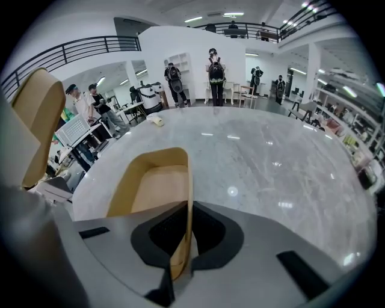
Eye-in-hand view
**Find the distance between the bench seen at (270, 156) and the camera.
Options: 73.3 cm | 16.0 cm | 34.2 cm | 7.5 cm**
16.0 cm

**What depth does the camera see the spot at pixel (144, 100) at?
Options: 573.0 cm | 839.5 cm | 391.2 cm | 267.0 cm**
267.0 cm

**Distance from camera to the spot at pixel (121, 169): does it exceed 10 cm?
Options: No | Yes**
Yes

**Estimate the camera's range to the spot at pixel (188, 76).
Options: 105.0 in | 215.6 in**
105.0 in

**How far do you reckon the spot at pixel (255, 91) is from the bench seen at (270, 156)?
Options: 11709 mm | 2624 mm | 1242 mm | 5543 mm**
5543 mm

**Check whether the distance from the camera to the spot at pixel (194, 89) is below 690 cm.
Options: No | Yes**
Yes

